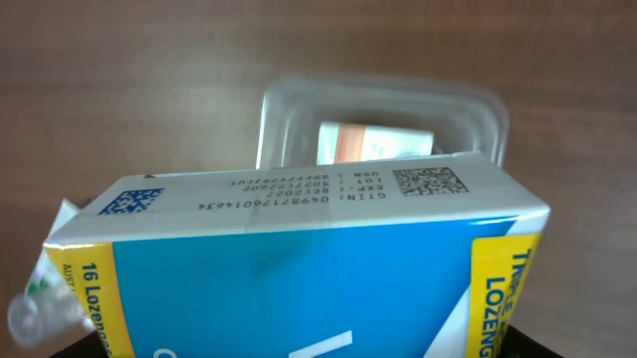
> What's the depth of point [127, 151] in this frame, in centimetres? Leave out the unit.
33.3
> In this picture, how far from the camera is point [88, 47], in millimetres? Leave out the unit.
340
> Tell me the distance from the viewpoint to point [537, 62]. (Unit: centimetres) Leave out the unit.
23.9
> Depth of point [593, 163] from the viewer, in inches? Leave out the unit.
9.2
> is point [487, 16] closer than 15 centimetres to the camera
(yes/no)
no
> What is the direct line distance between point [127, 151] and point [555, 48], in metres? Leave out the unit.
0.391
